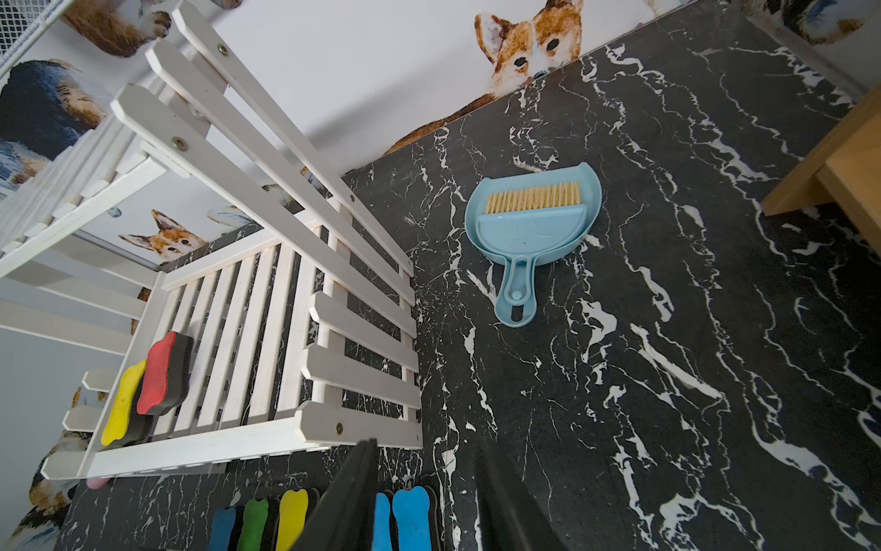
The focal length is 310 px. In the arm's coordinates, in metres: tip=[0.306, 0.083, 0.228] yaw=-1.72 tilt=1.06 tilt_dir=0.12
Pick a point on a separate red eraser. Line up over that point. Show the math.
Separate red eraser: at (166, 375)
Spot straight below the gripper: (535, 468)
Gap right in the image ≈ -0.302 m
Gap up in the image ≈ 0.066 m
Image right, in the arm's axes = (cos(yaw), sin(yaw)) = (cos(-1.72), sin(-1.72)) = (-0.149, -0.989)
Image up, in the arm's axes = (-sin(yaw), cos(yaw)) = (0.989, -0.149)
Move = gap right × image right + gap up × image up = -0.302 × (-0.149, -0.989) + 0.066 × (0.989, -0.149) = (0.110, 0.289) m
Goal = tip + move = (0.306, 0.083) + (0.110, 0.289) = (0.416, 0.372) m
Distance to move = √(0.110² + 0.289²) = 0.309 m
Lined up already (within 0.02 m)? 0.309 ≥ 0.02, so no
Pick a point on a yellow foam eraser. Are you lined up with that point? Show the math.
Yellow foam eraser: at (117, 421)
Spot straight below the gripper: (535, 468)
Gap right in the image ≈ -0.359 m
Gap up in the image ≈ 0.031 m
Image right, in the arm's axes = (cos(yaw), sin(yaw)) = (cos(-1.72), sin(-1.72)) = (-0.149, -0.989)
Image up, in the arm's axes = (-sin(yaw), cos(yaw)) = (0.989, -0.149)
Move = gap right × image right + gap up × image up = -0.359 × (-0.149, -0.989) + 0.031 × (0.989, -0.149) = (0.084, 0.350) m
Goal = tip + move = (0.306, 0.083) + (0.084, 0.350) = (0.390, 0.433) m
Distance to move = √(0.084² + 0.350²) = 0.360 m
Lined up (within 0.02 m)? 0.360 ≥ 0.02, so no
